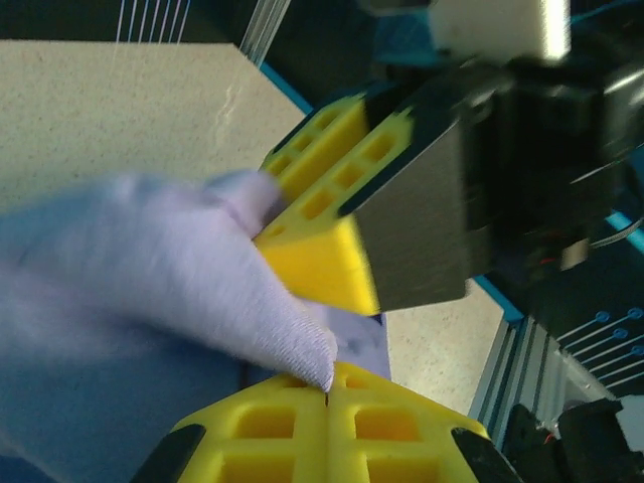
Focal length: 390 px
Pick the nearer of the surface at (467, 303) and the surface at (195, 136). surface at (195, 136)
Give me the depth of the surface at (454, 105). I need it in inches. 3.9
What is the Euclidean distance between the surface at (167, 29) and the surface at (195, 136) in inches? 8.8
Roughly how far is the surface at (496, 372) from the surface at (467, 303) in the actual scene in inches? 4.4
